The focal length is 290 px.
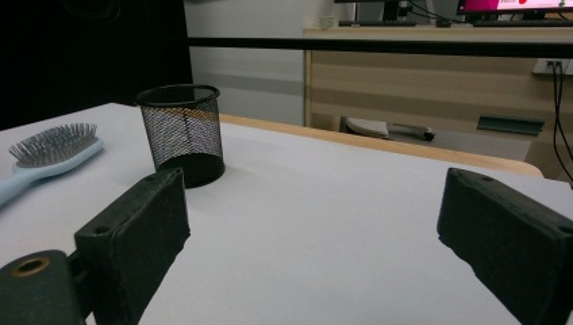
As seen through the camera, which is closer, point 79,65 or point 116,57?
point 79,65

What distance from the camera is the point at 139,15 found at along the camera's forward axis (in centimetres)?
140.2

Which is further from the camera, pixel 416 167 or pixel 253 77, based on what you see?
pixel 253 77

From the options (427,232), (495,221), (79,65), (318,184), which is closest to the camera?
(495,221)

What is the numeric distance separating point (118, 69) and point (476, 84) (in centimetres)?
165.2

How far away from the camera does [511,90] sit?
1137 millimetres

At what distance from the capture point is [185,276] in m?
0.215

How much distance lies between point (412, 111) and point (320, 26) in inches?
22.92

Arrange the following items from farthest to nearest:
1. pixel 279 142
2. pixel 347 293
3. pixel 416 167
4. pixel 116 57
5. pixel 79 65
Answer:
pixel 116 57 > pixel 79 65 > pixel 279 142 > pixel 416 167 > pixel 347 293

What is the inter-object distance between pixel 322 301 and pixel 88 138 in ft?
1.287

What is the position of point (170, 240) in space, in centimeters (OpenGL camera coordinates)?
(-3.3, -2.2, -8.4)

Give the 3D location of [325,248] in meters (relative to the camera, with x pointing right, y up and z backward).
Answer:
(0.032, -0.070, -0.240)

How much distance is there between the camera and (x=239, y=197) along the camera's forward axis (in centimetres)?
31.2

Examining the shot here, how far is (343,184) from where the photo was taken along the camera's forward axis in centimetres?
32.9

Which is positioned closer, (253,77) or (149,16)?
(149,16)

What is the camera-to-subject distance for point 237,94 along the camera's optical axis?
1.722 meters

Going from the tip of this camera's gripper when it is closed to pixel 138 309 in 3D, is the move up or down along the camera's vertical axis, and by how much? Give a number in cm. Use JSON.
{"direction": "down", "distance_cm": 2.7}

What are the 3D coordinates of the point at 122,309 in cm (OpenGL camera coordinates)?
(-3.5, -3.1, -6.2)

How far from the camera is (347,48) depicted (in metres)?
1.062

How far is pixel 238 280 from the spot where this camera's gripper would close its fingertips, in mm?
134

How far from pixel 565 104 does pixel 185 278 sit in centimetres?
142.9

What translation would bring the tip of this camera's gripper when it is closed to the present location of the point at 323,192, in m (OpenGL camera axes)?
(0.032, -0.027, -0.204)

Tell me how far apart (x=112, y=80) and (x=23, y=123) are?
41.8cm

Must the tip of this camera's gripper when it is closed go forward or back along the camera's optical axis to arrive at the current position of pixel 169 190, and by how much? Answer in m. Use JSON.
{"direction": "back", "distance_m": 0.028}

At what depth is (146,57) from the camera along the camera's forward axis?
149.7 cm

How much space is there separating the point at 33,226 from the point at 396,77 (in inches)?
53.01

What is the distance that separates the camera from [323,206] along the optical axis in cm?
29.3
